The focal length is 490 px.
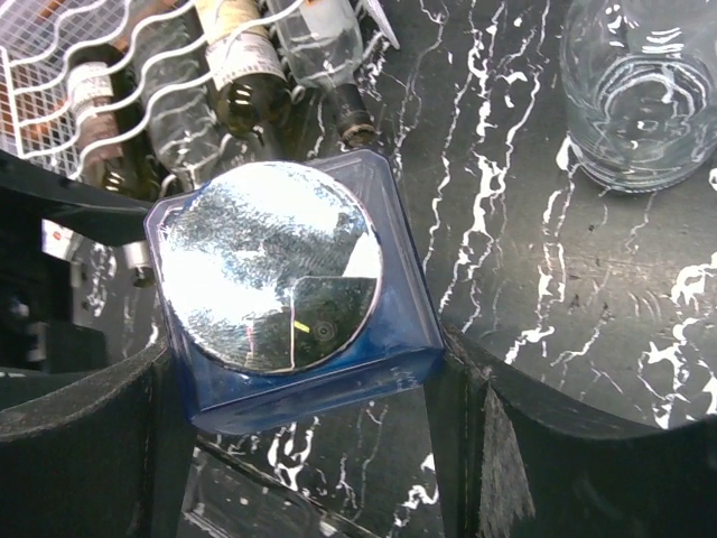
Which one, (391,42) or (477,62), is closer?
(477,62)

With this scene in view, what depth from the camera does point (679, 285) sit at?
0.332 m

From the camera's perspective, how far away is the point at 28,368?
0.789 ft

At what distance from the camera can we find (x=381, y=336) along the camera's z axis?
11.4 cm

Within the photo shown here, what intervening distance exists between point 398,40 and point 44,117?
15.54 inches

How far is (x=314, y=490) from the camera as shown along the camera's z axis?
43.4 cm

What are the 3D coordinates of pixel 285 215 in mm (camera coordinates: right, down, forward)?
(-16, -12, 109)

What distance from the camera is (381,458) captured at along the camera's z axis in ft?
1.345

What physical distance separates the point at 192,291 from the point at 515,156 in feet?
1.121

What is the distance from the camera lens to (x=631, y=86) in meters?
0.229

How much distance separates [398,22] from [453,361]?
424mm

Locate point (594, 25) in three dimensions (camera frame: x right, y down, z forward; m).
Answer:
(0.109, -0.112, 0.226)

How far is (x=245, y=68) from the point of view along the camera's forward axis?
42.8 cm

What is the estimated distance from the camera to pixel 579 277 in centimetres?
36.0

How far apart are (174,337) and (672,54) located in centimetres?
22.9

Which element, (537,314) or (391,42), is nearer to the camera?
(537,314)

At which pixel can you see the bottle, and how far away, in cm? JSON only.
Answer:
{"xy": [397, 337], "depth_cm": 11.4}

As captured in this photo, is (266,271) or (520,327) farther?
(520,327)
